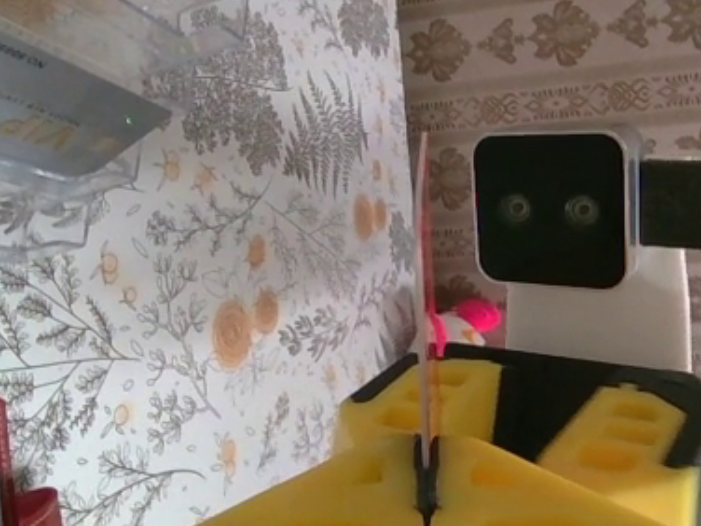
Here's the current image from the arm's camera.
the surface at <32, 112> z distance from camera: 0.234 meters
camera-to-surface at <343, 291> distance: 0.578 meters
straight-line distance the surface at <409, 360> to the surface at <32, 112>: 0.145 meters
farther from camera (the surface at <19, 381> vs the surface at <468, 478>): the surface at <19, 381>
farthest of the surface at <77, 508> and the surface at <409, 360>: the surface at <77, 508>
